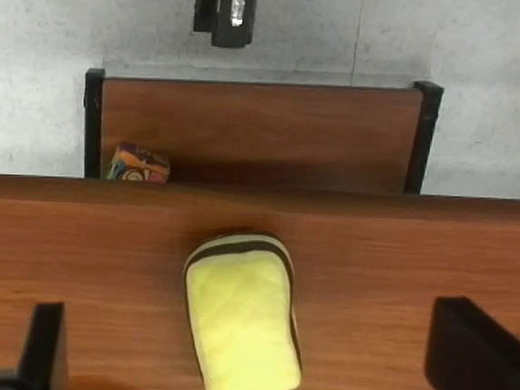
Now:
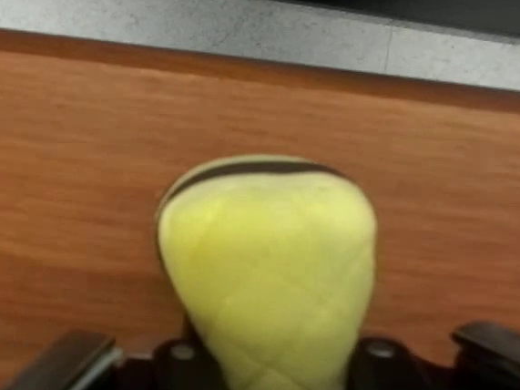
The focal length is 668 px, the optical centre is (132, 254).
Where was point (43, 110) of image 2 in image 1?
[107, 233]
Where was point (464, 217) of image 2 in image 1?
[346, 272]
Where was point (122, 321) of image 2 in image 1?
[160, 336]
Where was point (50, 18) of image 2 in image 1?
out of view
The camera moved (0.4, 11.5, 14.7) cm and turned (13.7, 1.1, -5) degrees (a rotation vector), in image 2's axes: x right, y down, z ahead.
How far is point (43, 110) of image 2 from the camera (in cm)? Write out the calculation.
In image 1: (107, 233)
Lens distortion: small
Corrected for the turn = (107, 233) rotated by (-13.7, -1.1, 5) degrees = (88, 392)
Shift in y = 392 - 110 = 282 px
Pixels from centre = 392 - 254 = 138 px
Depth = (focal length × move down - pixels from centre × move ahead) / shift = (668 × 11.5 - 138 × 14.7) / 282 = (7682 - 2028.6) / 282 = 5653.4 / 282 = 20.0 cm
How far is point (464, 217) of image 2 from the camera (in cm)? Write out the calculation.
In image 1: (346, 272)
Lens distortion: small
Corrected for the turn = (346, 272) rotated by (-13.7, -1.1, 5) degrees = (330, 454)
Shift in y = 454 - 217 = 237 px
Pixels from centre = 454 - 254 = 200 px
Depth = (focal length × move down - pixels from centre × move ahead) / shift = (668 × 11.5 - 200 × 14.7) / 237 = (7682 - 2940) / 237 = 4742 / 237 = 20.0 cm
